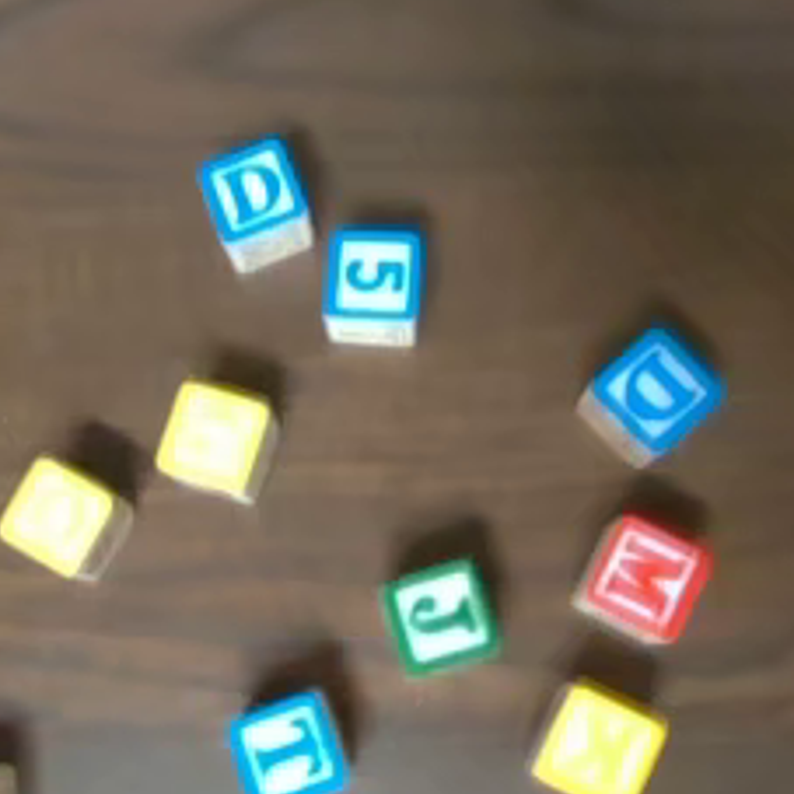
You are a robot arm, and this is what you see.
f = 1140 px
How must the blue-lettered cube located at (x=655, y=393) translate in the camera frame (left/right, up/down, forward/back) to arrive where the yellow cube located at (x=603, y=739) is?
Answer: 0.020 m left, 0.104 m down, 0.014 m back
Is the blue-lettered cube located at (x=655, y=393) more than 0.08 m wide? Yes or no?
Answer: No
